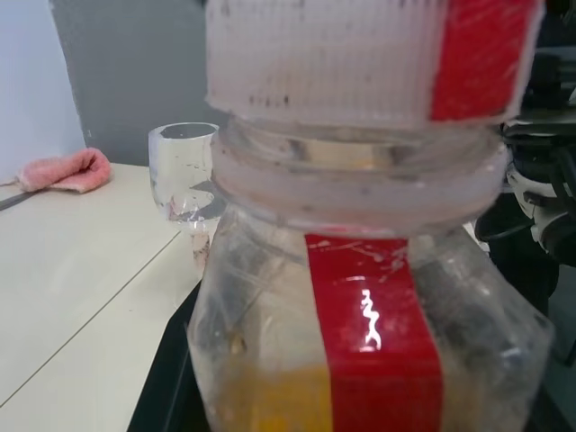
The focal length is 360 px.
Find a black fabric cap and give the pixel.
The camera can't see the black fabric cap from here.
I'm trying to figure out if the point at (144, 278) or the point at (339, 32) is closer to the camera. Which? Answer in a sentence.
Out of the point at (144, 278) and the point at (339, 32), closest to the camera is the point at (339, 32).
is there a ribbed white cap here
yes
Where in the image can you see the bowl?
I don't see the bowl anywhere in the frame.
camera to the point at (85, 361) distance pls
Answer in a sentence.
The camera sees the point at (85, 361) at a depth of 30.1 cm.
